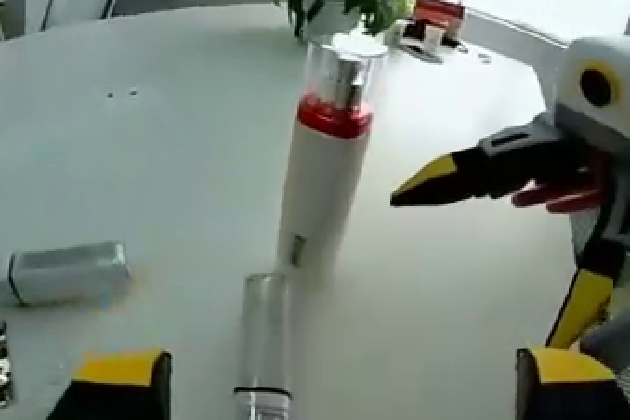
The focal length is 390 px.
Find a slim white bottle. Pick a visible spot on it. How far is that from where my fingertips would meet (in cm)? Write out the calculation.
Where the fingertips would meet: pixel (330, 329), depth ~ 12.4 cm
Slim white bottle: pixel (333, 123), depth ~ 21.2 cm
Ahead = object depth - fingertip depth = 21.2 - 12.4 = 8.8 cm
Right of the fingertips ~ 0.0 cm
Down from the fingertips ~ -8.0 cm
Straight-line distance = sqrt(ahead**2 + right**2 + down**2) = sqrt(8.8**2 + 0.0**2 + (-8.0)**2) = 11.9 cm
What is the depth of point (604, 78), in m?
0.178
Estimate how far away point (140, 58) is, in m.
0.643
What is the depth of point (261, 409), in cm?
16.1
